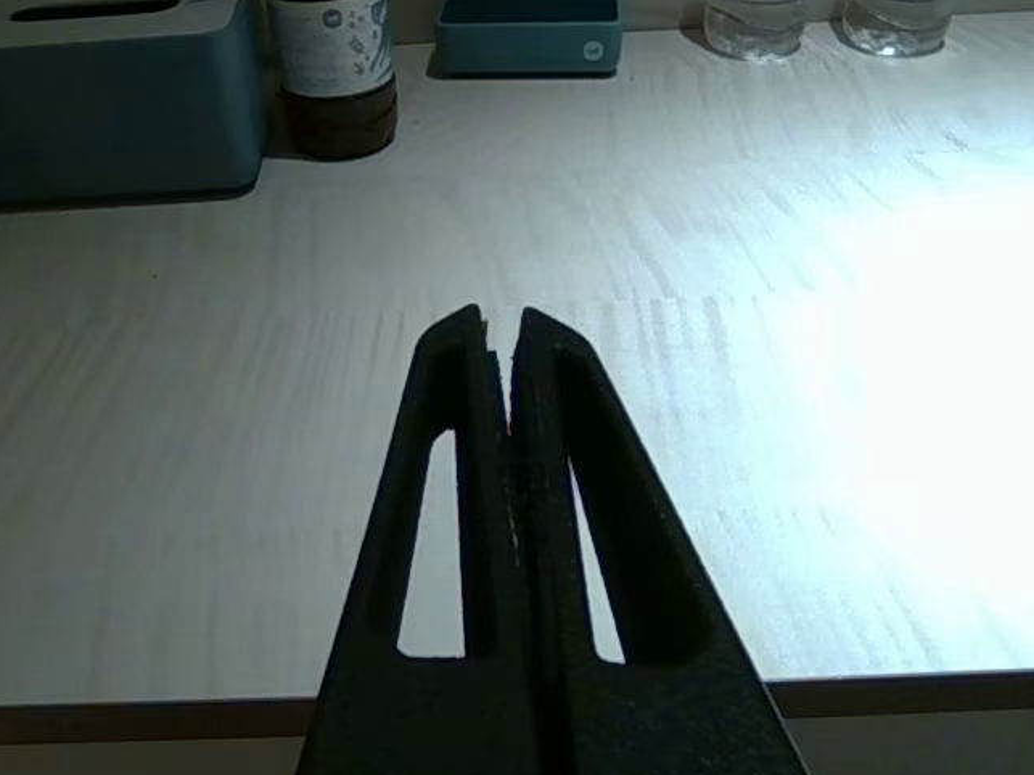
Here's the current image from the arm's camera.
(1) Scanned at equal distance, which of the white tag @ 328,36 or the tissue box @ 86,76 would fill fewer pixels of a time-of-flight sensor's image?
Solution: the white tag
(2) Would tapping the tissue box @ 86,76 from the right move it closer to the middle of the image?
Solution: no
(3) Is the left half of the image free of the white tag @ 328,36?
Solution: no
(4) In an unaltered print of this photo, which half, left or right, should you tell a friend to check for the white tag @ 328,36?
Solution: left
(5) Which half of the picture (left or right) would you mask so that the tissue box @ 86,76 stays visible?
Solution: right
(6) For a product photo, which of the white tag @ 328,36 or the tissue box @ 86,76 would need the bigger light tent?
Solution: the tissue box
